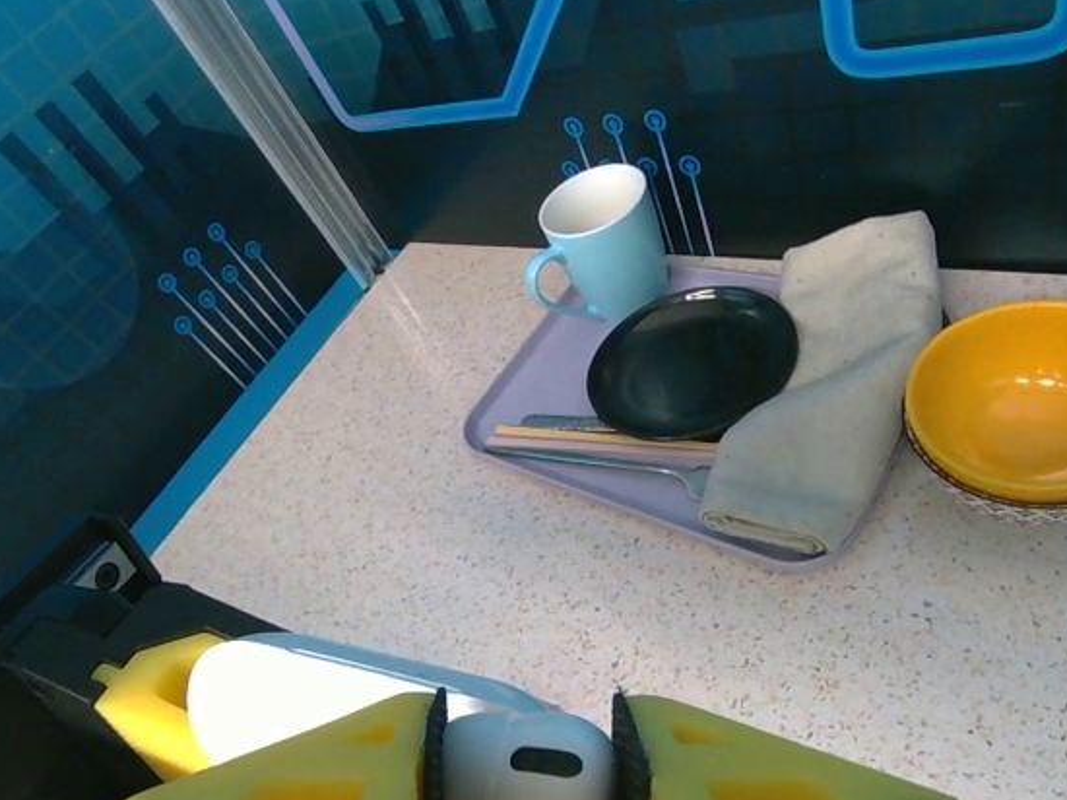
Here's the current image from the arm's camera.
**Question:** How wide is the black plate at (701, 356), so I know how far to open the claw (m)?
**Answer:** Just about 0.147 metres.

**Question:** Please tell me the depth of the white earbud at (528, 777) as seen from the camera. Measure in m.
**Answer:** Roughly 0.082 metres from the viewpoint.

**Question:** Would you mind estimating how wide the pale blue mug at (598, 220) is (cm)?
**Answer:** Just about 8.7 centimetres.

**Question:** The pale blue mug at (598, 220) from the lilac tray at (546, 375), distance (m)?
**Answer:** Approximately 0.127 metres.

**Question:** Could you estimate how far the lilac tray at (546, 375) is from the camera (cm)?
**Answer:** Its depth is about 61.5 centimetres.

